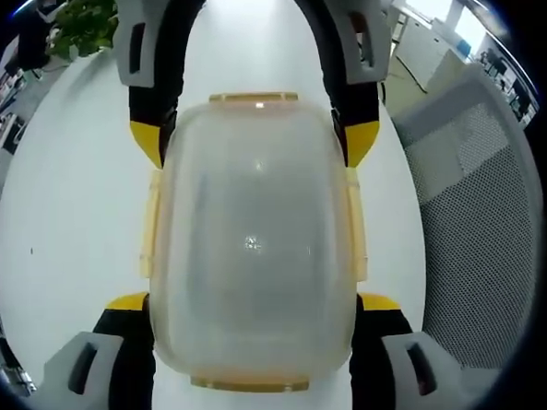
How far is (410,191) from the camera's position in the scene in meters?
0.18

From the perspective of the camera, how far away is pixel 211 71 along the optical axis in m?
0.23

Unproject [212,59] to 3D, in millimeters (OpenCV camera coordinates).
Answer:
(-93, -236, 239)

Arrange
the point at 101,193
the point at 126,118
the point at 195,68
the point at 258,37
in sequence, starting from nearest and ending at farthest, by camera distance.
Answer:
1. the point at 101,193
2. the point at 126,118
3. the point at 195,68
4. the point at 258,37

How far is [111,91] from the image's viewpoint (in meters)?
0.22

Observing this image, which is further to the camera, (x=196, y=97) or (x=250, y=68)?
(x=250, y=68)

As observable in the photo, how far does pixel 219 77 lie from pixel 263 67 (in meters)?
0.07

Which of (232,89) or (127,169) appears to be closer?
(127,169)

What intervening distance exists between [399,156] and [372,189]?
7.2 cm

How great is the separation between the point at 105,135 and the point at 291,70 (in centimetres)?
28.7

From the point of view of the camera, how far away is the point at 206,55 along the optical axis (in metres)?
0.24

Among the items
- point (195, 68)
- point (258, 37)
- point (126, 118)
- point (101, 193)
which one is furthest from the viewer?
point (258, 37)

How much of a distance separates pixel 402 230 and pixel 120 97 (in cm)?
44.4

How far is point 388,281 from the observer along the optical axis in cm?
15.2

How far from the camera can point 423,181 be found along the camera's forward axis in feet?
0.67

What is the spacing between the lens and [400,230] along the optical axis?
16.8cm

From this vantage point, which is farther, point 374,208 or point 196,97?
point 196,97

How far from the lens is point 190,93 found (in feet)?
0.69

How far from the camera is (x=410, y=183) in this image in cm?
18.6

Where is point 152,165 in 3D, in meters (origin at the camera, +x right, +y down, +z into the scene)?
(-0.128, -0.043, 0.177)

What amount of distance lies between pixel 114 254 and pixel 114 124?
0.19m

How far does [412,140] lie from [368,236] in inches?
6.50

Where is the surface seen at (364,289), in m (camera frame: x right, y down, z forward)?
(0.083, 0.076, 0.150)
